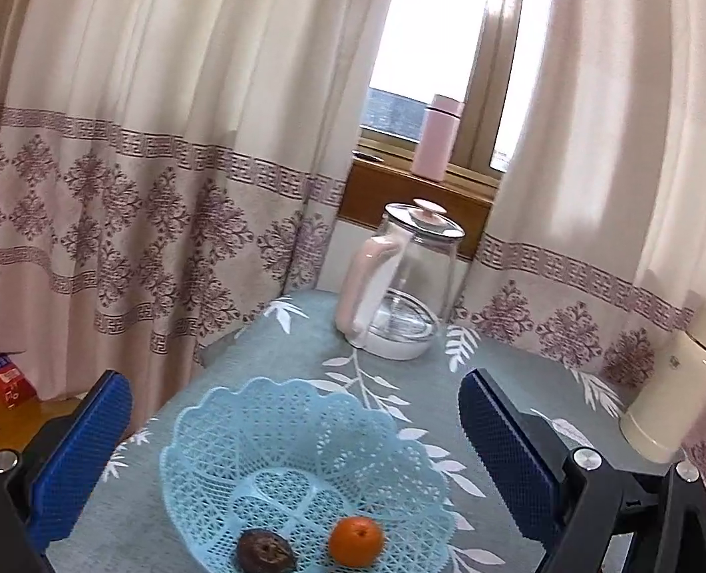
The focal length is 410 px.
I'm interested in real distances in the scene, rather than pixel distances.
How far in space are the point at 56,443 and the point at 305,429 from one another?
0.297m

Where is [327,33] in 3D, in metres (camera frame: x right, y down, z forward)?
(-0.030, -0.432, 0.607)

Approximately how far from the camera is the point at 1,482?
0.161ft

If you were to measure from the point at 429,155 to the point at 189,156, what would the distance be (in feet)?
1.457

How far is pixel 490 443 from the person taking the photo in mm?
98

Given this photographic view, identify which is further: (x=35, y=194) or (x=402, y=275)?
(x=35, y=194)

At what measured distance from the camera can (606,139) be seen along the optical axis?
24.06 inches

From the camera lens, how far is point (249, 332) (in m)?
0.500

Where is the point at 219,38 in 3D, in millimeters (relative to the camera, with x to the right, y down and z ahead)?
(-227, -446, 608)

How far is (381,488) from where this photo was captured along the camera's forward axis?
1.060 ft

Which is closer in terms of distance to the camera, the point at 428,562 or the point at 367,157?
the point at 428,562

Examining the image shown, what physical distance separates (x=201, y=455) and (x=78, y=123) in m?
0.845

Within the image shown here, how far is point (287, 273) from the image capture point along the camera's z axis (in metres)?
0.784

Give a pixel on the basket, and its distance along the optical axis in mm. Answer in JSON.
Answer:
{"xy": [189, 462], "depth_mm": 256}

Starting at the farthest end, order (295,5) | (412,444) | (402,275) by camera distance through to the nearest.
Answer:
(295,5), (402,275), (412,444)

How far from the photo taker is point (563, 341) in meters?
0.717

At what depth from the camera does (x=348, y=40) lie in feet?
2.069

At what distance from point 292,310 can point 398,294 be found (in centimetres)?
15.3
